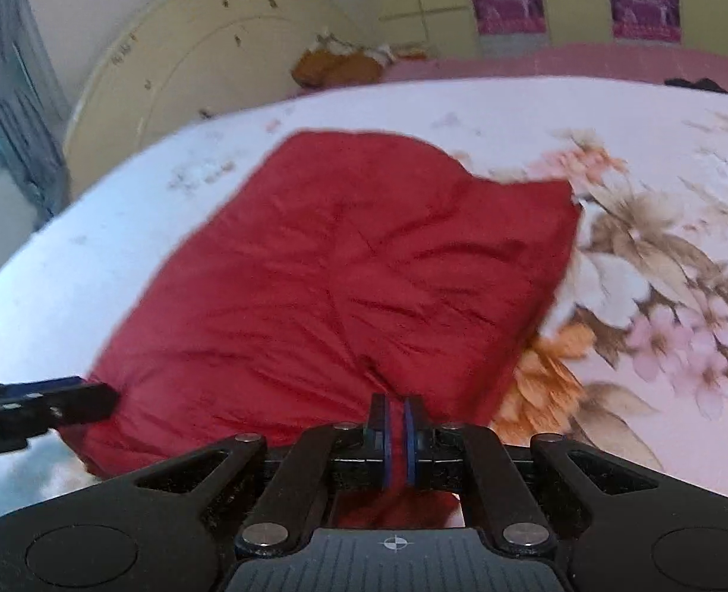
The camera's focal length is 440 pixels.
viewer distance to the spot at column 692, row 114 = 37.7 cm.
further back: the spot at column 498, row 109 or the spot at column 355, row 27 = The spot at column 355, row 27.
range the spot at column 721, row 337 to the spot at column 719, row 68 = 170.6 cm.
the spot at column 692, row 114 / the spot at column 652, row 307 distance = 34.5 cm.
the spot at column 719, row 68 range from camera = 110.4 cm.
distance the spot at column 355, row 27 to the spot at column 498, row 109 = 197.7 cm.
